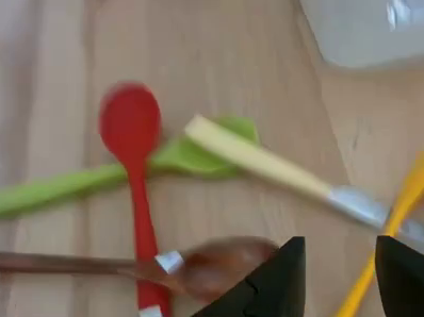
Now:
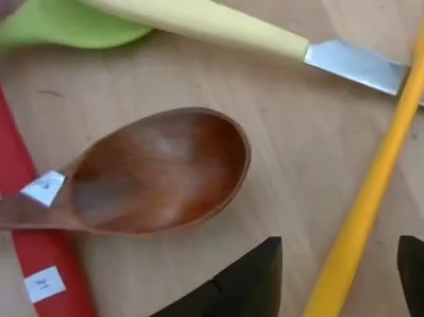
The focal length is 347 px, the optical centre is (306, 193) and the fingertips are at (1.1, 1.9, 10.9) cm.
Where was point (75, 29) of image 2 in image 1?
[194, 161]
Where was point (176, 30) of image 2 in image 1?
[249, 170]
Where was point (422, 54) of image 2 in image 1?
[401, 202]
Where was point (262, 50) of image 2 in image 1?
[302, 189]
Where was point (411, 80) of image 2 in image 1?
[392, 216]
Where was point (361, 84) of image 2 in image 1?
[362, 215]
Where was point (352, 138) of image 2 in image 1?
[352, 249]
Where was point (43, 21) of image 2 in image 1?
[178, 155]
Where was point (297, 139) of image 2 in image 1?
[318, 245]
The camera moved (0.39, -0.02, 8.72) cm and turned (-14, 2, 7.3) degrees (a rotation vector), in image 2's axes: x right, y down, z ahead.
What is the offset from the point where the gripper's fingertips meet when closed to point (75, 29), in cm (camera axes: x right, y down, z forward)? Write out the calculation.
Match in image 1: (194, 161)
Lens distortion: small
Without the rotation = (194, 161) rotated by (14, -2, -7.3) degrees = (165, 88)
Parallax in x = 165 - 75 = 90 px
Pixels from centre = 165 - 306 = -141 px
Depth = (focal length × move right - pixels from centre × move ahead) / parallax = (347 × 0.39 - (-141) × 8.72) / 90 = (135.33 - (-1229.52)) / 90 = 1364.85 / 90 = 15.2 cm
Right of the camera ≈ -10.3 cm
Down from the camera ≈ -7.3 cm
From the fingertips = (right, down, depth) - fingertips = (-10.3, -7.3, 15.2) - (1.1, 1.9, 10.9) = (-11.4, -9.2, 4.3) cm
Between the fingers? no
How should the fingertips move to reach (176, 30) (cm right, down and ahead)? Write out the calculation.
Match in image 1: (249, 170)
Lens distortion: small
Without the rotation = (249, 170) rotated by (14, -2, -7.3) degrees = (225, 90)
Parallax in y = 90 - 30 = 60 px
Pixels from centre = 90 - 193 = -103 px
Depth = (focal length × move down - pixels from centre × move ahead) / parallax = (347 × (-0.02) - (-103) × 8.72) / 60 = (-6.94 - (-898.16)) / 60 = 891.22 / 60 = 14.9 cm
Right of the camera ≈ -5.6 cm
Down from the camera ≈ -7.1 cm
From the fingertips = (right, down, depth) - fingertips = (-5.6, -7.1, 14.9) - (1.1, 1.9, 10.9) = (-6.7, -9.0, 4.0) cm
Between the fingers? no
